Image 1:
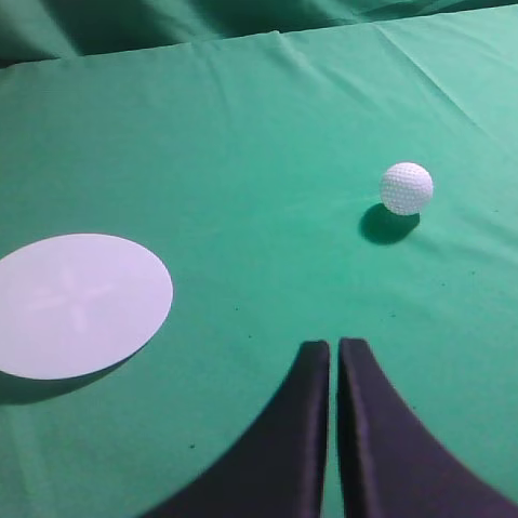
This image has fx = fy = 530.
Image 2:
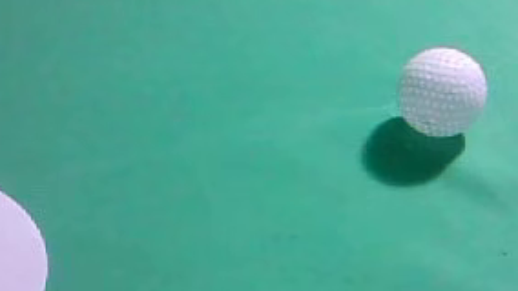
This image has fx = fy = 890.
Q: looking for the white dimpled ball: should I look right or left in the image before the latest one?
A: right
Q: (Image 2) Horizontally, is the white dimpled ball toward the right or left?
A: right
